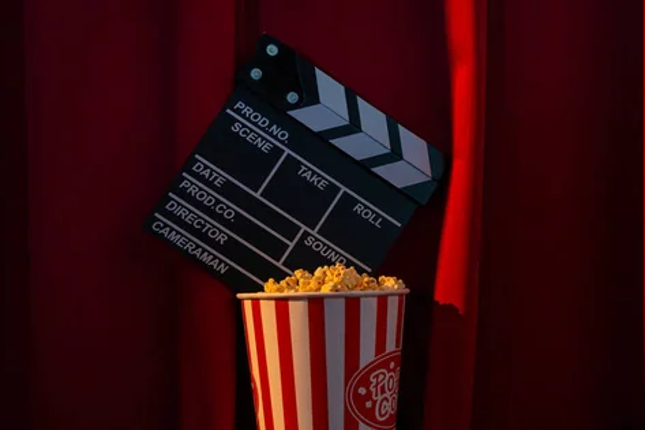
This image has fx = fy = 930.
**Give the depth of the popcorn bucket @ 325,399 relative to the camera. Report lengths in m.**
0.758

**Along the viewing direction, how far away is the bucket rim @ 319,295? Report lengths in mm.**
752

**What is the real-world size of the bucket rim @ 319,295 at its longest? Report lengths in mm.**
141

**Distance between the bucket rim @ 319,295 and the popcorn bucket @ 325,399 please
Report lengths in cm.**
8.5

